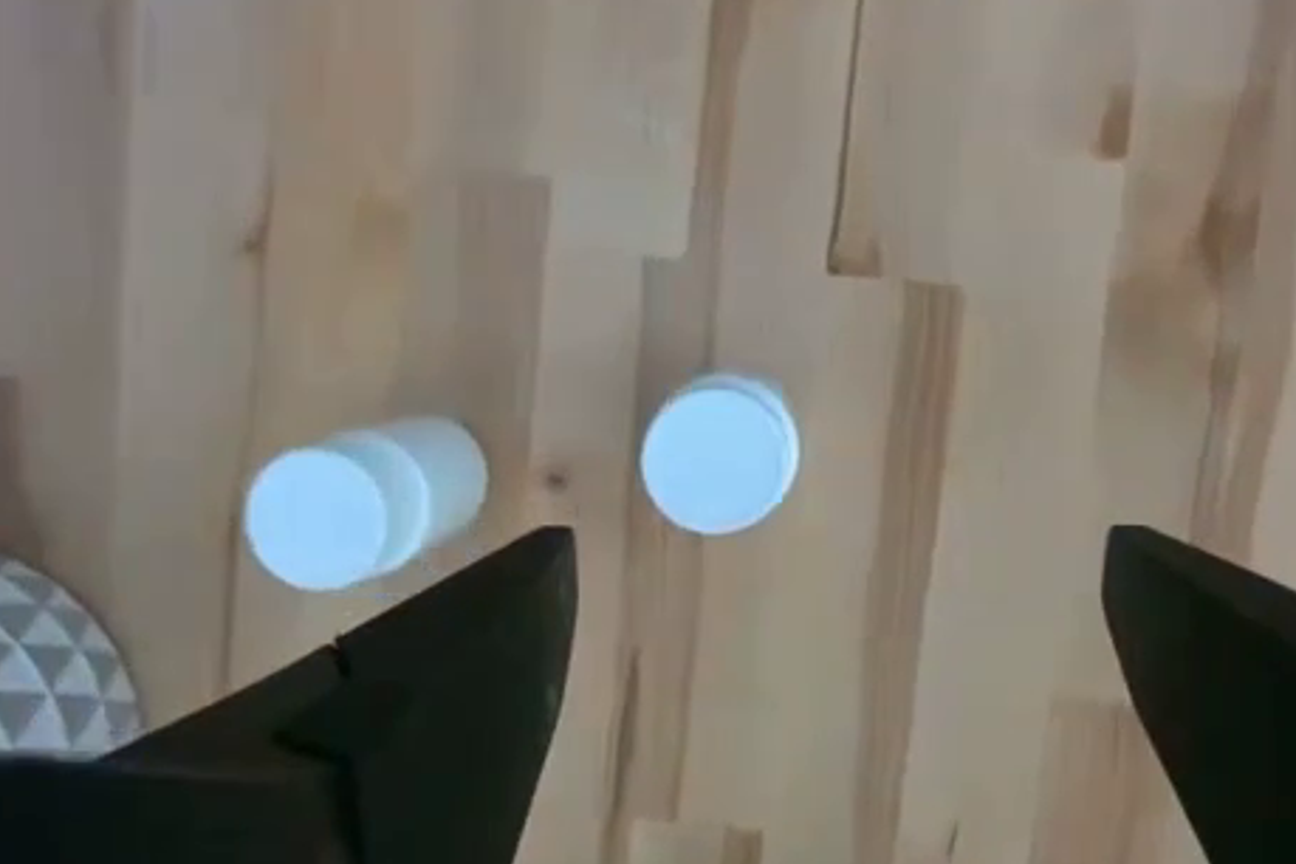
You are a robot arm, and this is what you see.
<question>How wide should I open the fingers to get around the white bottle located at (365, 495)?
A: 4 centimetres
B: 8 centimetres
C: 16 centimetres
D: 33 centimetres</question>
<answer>A</answer>
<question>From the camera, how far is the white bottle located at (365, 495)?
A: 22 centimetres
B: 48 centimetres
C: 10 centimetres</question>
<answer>A</answer>
